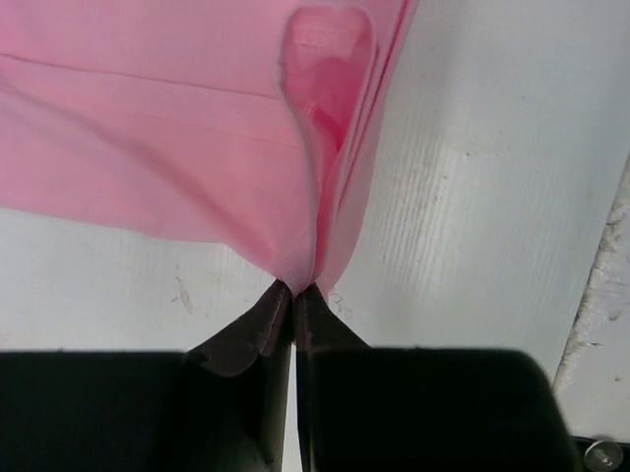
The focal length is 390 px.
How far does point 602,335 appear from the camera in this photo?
0.928 ft

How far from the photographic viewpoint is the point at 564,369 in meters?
0.290

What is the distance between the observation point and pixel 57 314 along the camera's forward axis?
0.944 feet

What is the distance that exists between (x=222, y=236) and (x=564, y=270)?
24.4 cm

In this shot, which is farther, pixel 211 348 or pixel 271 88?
pixel 271 88

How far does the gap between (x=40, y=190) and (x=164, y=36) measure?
5.35 inches

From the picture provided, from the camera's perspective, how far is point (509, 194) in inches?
10.26

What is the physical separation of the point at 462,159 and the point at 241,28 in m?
0.165

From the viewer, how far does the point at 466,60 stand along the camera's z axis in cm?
24.2

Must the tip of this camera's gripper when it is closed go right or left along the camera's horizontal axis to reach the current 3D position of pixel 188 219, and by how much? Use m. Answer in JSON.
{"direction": "left", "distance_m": 0.079}

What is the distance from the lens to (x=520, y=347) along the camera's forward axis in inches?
11.28

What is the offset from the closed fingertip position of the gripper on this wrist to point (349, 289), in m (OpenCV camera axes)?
(0.034, 0.017, 0.129)

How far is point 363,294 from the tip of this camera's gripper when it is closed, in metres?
0.139

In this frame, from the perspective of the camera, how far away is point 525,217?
264 mm

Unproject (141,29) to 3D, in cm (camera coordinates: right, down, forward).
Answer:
(-10.6, -13.4, 23.8)

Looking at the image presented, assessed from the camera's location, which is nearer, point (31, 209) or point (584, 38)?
point (584, 38)

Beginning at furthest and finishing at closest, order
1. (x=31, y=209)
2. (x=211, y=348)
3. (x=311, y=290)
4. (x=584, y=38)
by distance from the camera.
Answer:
(x=31, y=209) → (x=584, y=38) → (x=311, y=290) → (x=211, y=348)

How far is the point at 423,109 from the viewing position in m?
0.250

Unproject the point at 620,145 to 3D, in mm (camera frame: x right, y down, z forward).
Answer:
(205, -64, 252)

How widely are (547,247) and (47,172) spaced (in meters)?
0.351

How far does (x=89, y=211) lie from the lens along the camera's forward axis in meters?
0.267

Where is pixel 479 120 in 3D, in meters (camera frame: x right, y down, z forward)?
(0.111, -0.080, 0.250)

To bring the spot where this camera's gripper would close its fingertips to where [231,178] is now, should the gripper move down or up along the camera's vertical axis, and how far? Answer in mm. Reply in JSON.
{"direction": "up", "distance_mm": 60}

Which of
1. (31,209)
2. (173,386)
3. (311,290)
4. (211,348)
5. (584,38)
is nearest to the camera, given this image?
(173,386)

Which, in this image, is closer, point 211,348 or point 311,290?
point 211,348

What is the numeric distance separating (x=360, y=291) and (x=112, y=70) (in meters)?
0.223

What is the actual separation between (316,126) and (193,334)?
0.177m
